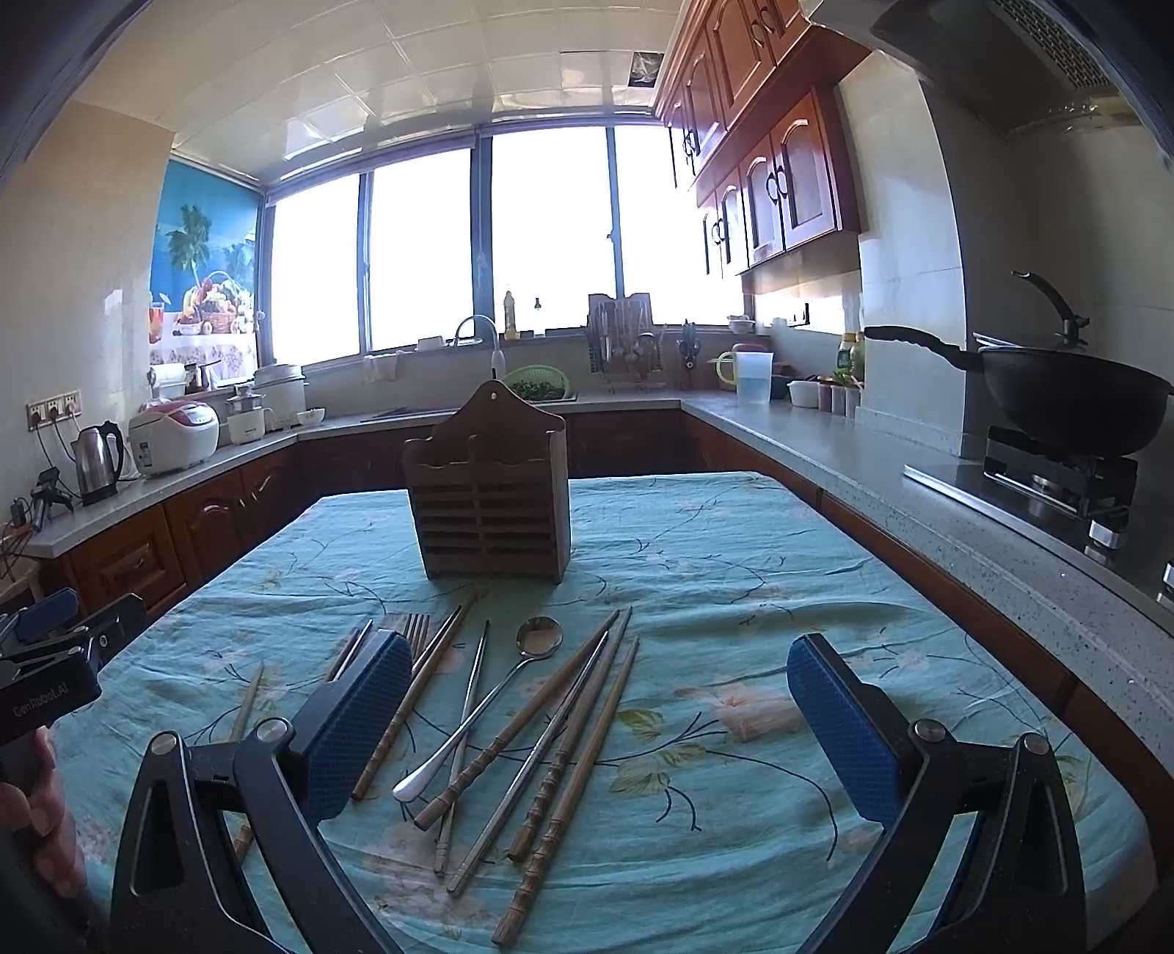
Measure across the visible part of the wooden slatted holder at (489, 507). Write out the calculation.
Physical size ~ 18.0 cm
Edges: (481, 384), (490, 576)
Size in the image = sqrt((490 - 481)**2 + (576 - 384)**2) = 192 px
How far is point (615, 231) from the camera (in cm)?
176.8
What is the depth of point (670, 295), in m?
1.88
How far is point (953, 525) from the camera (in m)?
0.31
